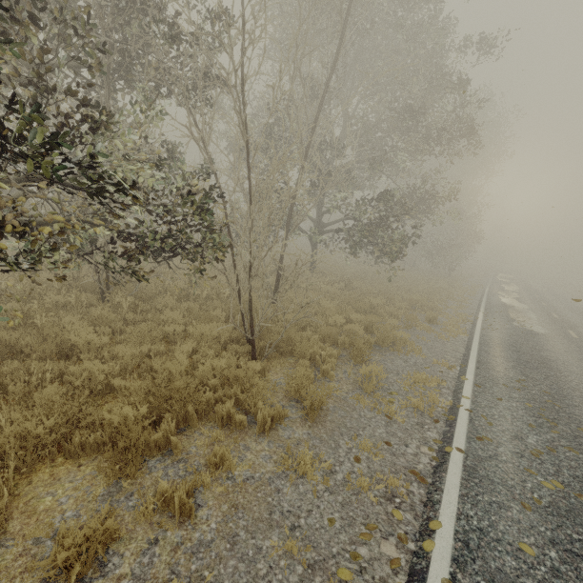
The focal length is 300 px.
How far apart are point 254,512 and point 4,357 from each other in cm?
563

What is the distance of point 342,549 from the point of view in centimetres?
320

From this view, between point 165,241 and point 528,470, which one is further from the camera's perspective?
point 165,241

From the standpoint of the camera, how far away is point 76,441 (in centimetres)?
386

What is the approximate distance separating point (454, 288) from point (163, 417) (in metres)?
24.6

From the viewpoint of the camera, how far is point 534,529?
11.7ft

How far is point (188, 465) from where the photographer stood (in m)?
3.91

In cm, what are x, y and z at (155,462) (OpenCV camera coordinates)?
(-174, 219, 388)

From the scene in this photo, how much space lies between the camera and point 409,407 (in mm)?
6122

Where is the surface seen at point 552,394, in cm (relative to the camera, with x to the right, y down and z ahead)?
(620, 246, 723)

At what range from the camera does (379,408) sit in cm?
591

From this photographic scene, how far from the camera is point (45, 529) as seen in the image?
2.94 m

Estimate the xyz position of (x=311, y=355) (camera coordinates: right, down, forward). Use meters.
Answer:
(0.50, 1.57, 7.37)

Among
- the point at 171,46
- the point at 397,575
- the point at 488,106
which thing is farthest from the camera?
the point at 488,106

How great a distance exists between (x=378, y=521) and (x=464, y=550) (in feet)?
2.90

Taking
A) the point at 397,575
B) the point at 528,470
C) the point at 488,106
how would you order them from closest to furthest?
the point at 397,575 < the point at 528,470 < the point at 488,106

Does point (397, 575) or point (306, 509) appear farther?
point (306, 509)

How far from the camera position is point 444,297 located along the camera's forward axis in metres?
19.1

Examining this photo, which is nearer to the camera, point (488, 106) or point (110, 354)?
point (110, 354)

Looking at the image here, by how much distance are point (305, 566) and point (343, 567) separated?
40 cm

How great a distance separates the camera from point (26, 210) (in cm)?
312

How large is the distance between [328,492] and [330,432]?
46.0 inches
